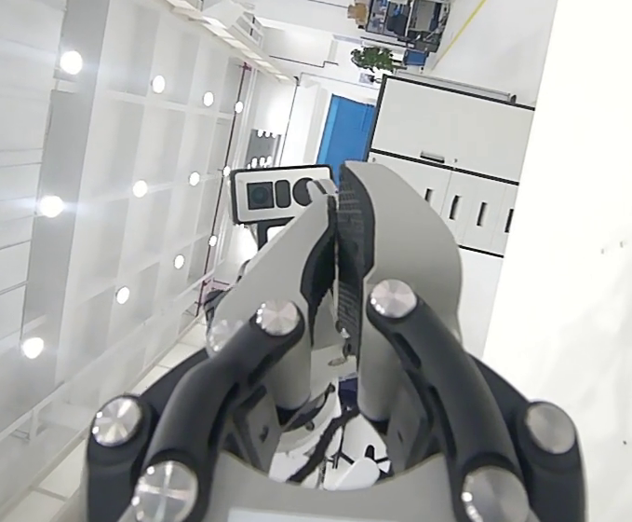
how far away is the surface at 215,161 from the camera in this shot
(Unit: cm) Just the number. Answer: 608.3
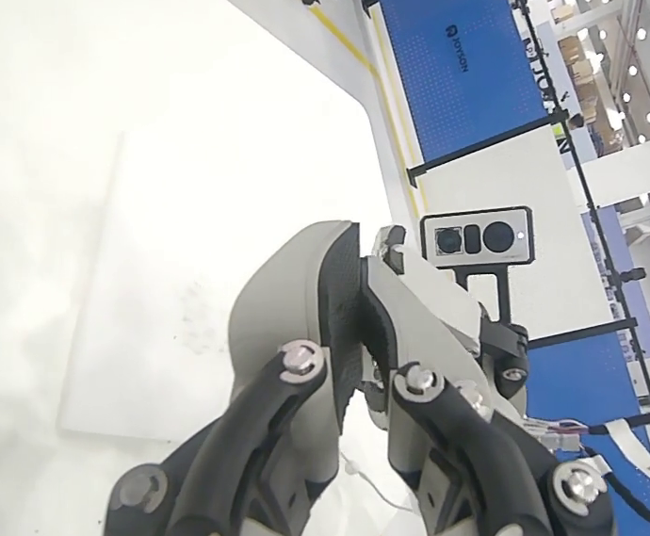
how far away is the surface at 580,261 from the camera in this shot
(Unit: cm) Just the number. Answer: 272.3
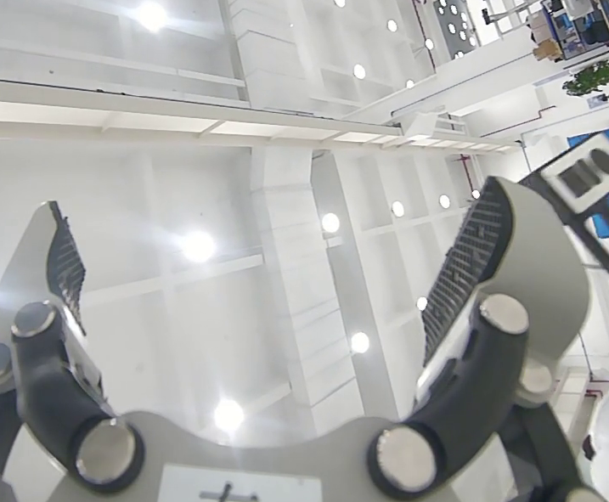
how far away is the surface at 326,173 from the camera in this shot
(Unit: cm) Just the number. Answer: 470.3
